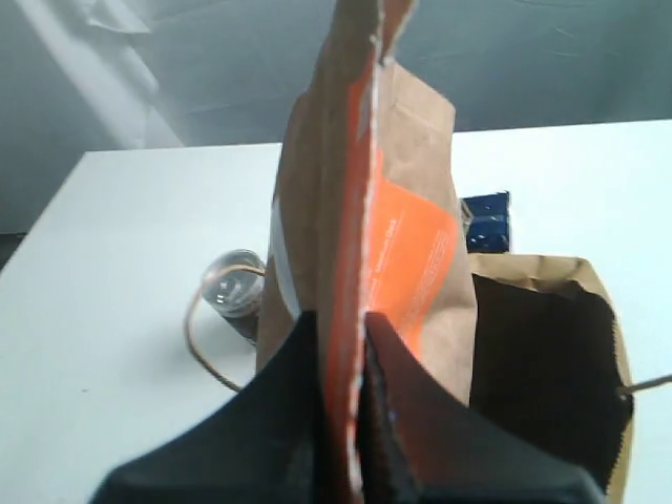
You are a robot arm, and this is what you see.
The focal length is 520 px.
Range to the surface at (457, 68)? The camera is 42.6 in from the surface at (457, 68).
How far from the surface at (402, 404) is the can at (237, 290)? approx 20.1 in
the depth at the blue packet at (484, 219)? The blue packet at (484, 219) sits about 26.3 in away.
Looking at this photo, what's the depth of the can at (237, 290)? Maybe 22.5 in.
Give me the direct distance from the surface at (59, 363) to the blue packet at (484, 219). Best guess: 24.8 in.
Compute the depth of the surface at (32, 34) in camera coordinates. About 39.6 in.
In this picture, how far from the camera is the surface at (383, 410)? Around 3.1 in.
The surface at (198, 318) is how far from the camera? Roughly 28.4 in from the viewpoint.
